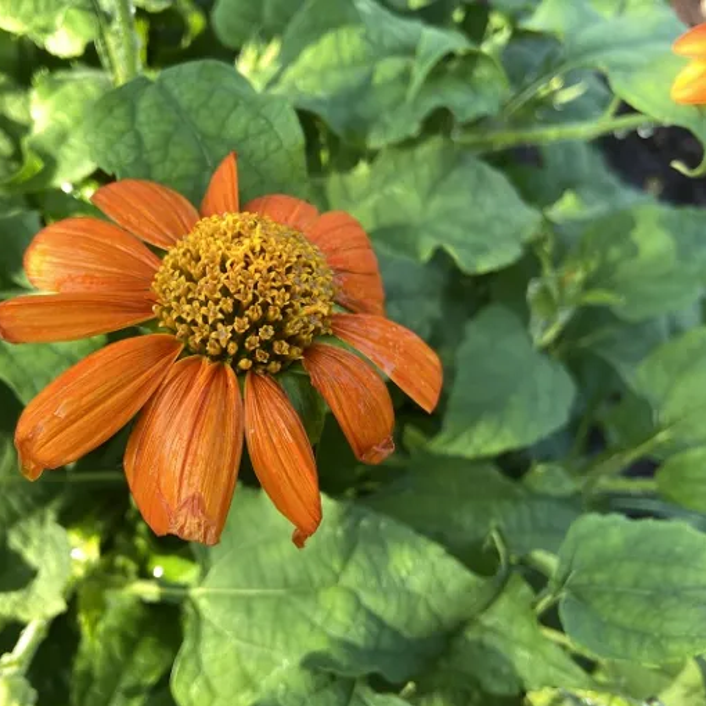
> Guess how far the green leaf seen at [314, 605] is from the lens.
Roughly 218 millimeters
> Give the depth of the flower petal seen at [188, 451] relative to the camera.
Roughly 177 millimeters
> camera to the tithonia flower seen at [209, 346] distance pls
Roughly 188 millimeters
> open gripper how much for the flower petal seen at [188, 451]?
Roughly 15 millimeters
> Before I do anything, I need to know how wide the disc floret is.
Roughly 27 millimeters
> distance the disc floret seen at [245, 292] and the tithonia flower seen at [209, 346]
Roughly 10 millimeters
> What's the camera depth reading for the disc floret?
Roughly 189 millimeters
